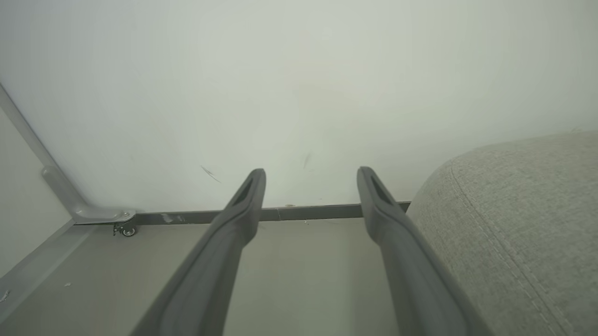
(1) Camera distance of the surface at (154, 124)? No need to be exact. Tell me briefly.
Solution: 0.56 m or so.
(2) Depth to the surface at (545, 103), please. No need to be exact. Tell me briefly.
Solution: The camera is 0.44 m from the surface at (545, 103).
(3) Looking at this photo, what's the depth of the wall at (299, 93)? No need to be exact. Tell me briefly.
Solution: About 0.48 m.
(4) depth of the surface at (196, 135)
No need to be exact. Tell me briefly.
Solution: Around 0.57 m.
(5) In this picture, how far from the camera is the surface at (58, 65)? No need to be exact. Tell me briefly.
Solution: Its depth is about 0.50 m.
